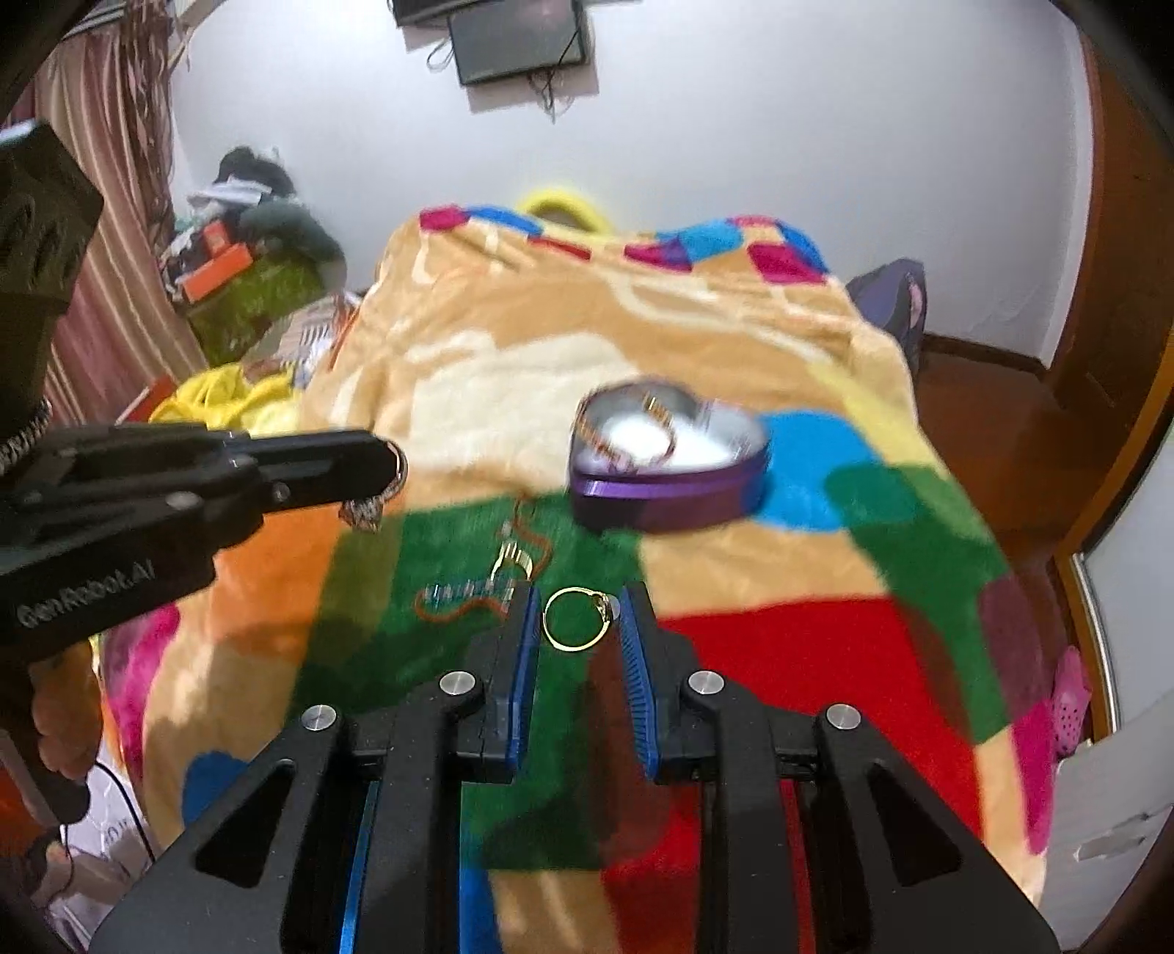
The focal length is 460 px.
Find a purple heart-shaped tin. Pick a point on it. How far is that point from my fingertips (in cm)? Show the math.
Where the fingertips would meet: pixel (575, 610), depth ≈ 12.9 cm
Purple heart-shaped tin: pixel (672, 470), depth ≈ 18.8 cm
Ahead = object depth - fingertip depth = 18.8 - 12.9 = 5.9 cm
Right of the fingertips ≈ 4.1 cm
Down from the fingertips ≈ -4.3 cm
Straight-line distance = sqrt(ahead^2 + right^2 + down^2) = sqrt(5.9^2 + 4.1^2 + (-4.3)^2) = 8.4 cm
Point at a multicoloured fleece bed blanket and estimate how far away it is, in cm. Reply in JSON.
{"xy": [771, 661], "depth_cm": 14.7}
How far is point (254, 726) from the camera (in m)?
0.133
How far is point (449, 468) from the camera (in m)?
0.255
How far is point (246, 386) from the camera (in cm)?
67.0
